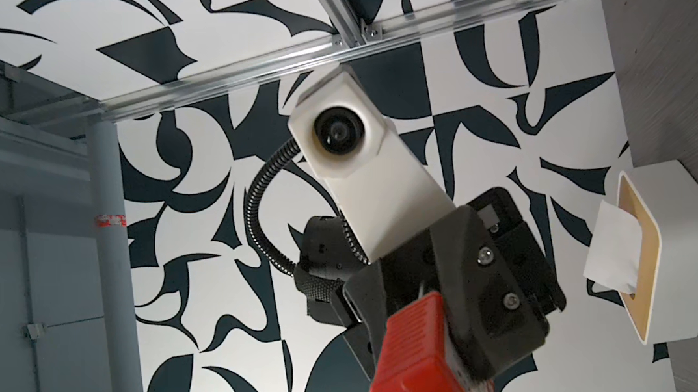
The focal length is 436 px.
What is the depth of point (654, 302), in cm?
48.3
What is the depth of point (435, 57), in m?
0.778
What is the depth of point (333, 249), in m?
0.286
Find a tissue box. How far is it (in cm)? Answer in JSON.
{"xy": [671, 258], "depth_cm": 44.3}
